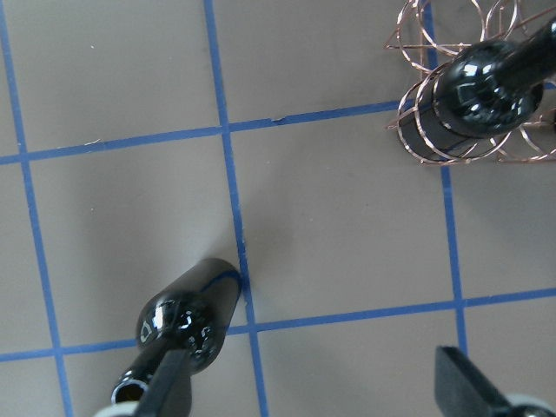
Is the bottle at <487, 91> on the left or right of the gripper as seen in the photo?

right

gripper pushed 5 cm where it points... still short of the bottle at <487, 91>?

Yes

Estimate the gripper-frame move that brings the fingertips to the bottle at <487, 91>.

Right 13.2 cm, then up 12.9 cm, then forward 13.1 cm

